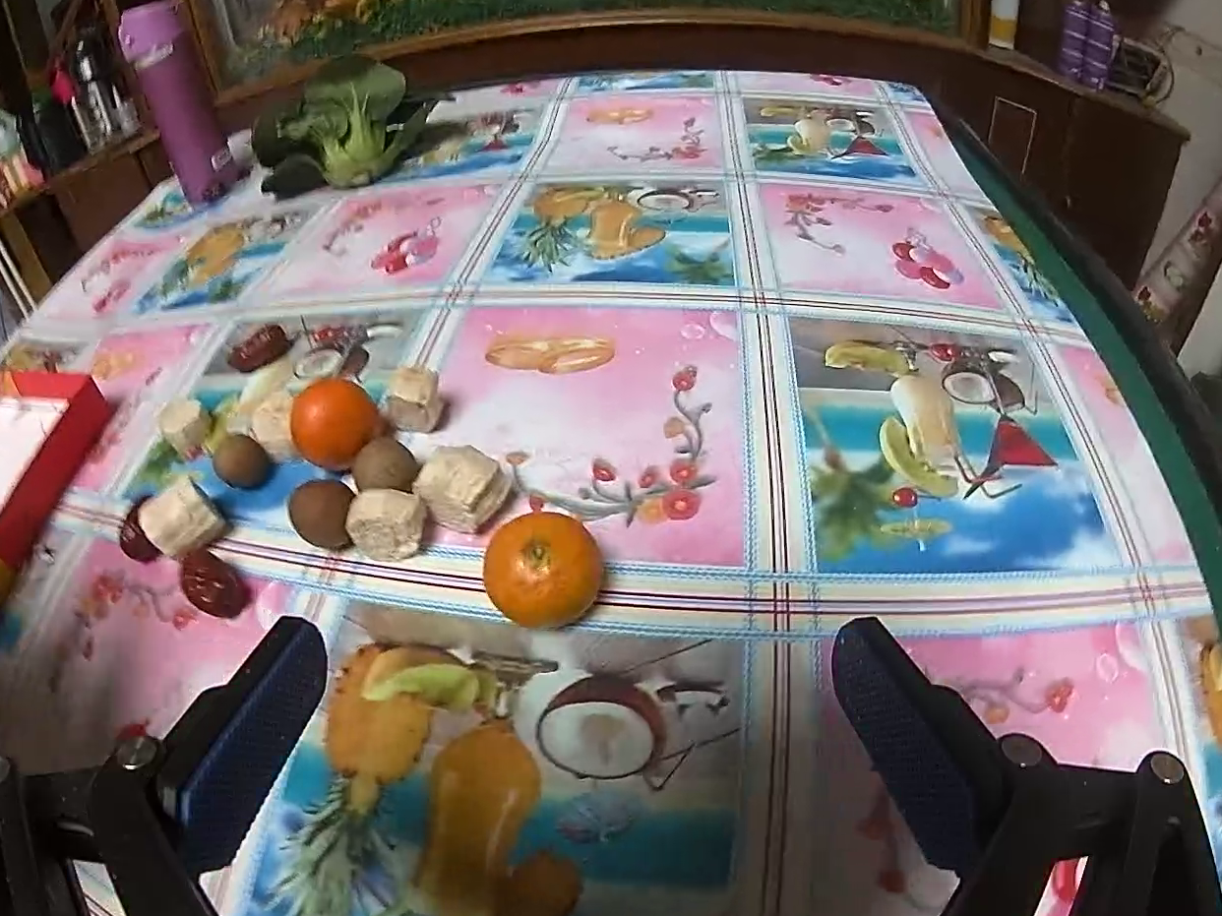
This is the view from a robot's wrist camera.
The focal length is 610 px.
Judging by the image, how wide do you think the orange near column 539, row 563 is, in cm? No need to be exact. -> For the orange near column 539, row 563, the width is 3 cm.
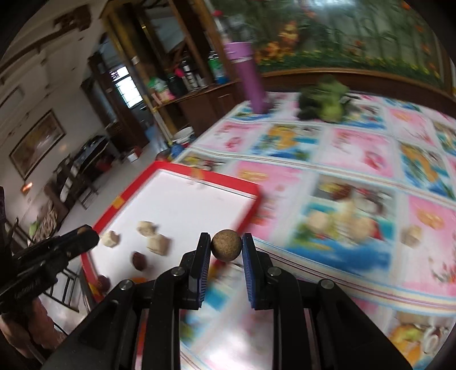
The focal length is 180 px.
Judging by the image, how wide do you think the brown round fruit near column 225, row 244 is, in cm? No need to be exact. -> For the brown round fruit near column 225, row 244, the width is 2 cm.
